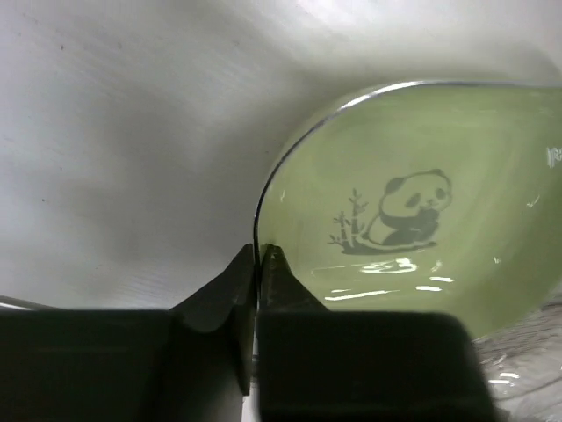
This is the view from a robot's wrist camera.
Comparing pixel (x=98, y=280) and pixel (x=515, y=114), the more distant object is pixel (x=98, y=280).
Comparing pixel (x=17, y=94) and pixel (x=493, y=300), the more distant object is pixel (x=493, y=300).
Comparing pixel (x=101, y=168) and pixel (x=269, y=214), the more distant object is pixel (x=269, y=214).
